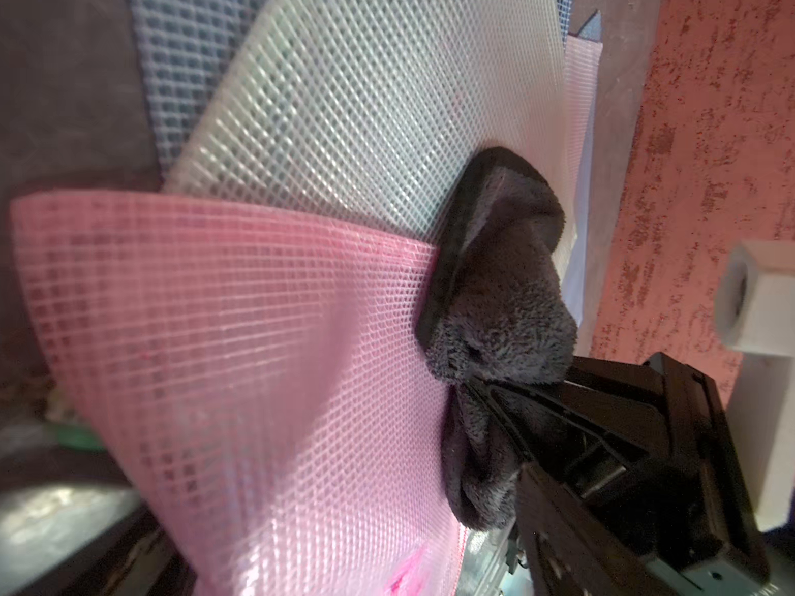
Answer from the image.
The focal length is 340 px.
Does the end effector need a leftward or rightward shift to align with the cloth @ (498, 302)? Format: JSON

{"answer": "right"}

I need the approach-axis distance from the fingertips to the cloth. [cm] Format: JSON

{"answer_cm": 5.8}

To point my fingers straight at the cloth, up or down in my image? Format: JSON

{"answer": "up"}

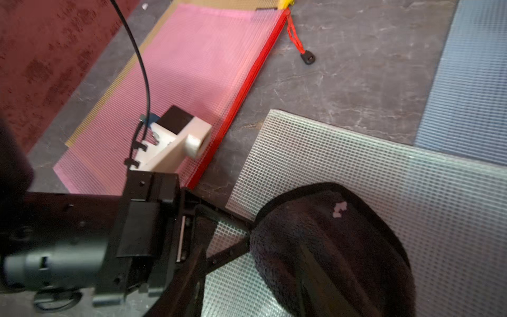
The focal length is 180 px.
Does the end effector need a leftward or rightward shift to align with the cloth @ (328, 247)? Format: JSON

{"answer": "right"}

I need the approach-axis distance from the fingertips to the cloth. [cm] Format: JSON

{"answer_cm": 3.3}

